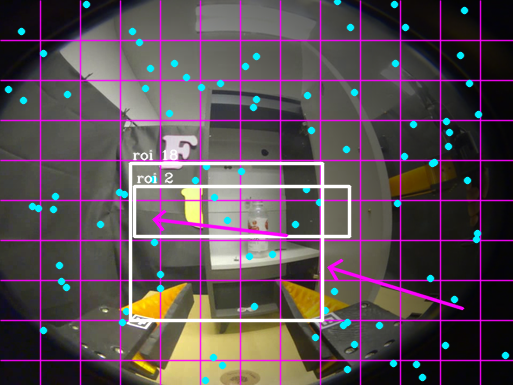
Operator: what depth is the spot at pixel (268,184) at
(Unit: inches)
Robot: About 29.1 inches.
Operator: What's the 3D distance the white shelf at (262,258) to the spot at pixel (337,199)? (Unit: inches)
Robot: Around 10.8 inches.
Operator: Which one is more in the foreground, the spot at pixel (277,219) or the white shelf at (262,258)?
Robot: The nearer one is the white shelf at (262,258).
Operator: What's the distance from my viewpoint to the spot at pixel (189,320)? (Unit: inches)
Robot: Roughly 16.4 inches from the viewpoint.
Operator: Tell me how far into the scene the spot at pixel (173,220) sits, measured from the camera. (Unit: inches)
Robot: Roughly 33.3 inches from the viewpoint.
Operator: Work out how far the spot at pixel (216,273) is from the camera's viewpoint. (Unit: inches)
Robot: It's 22.8 inches away.
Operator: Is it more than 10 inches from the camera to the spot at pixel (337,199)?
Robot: yep
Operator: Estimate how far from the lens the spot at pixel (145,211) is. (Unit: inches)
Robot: The depth is 31.3 inches.
